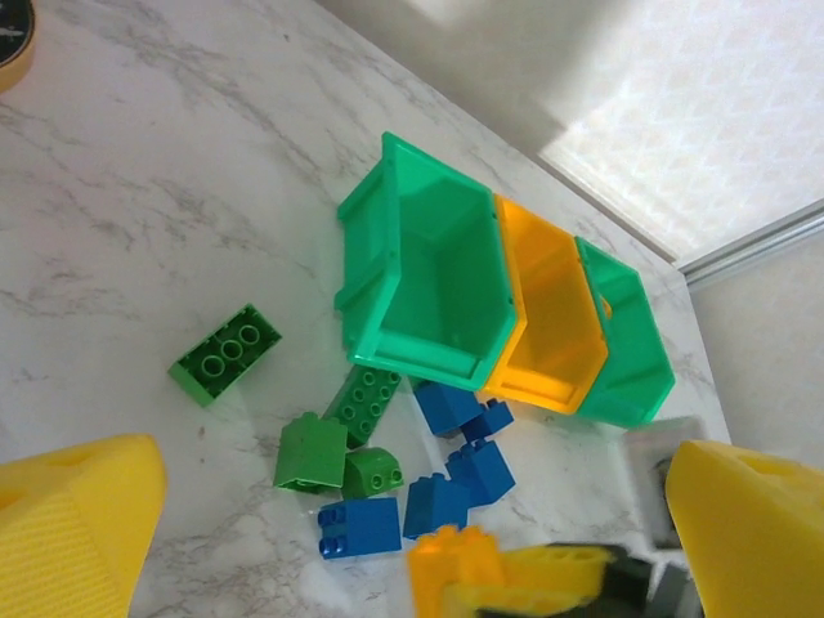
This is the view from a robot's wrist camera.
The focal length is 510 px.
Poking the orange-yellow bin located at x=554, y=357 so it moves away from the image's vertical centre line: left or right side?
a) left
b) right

a

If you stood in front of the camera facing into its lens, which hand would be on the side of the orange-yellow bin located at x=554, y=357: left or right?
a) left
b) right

a

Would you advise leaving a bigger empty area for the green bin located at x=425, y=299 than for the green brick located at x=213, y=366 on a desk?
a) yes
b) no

a

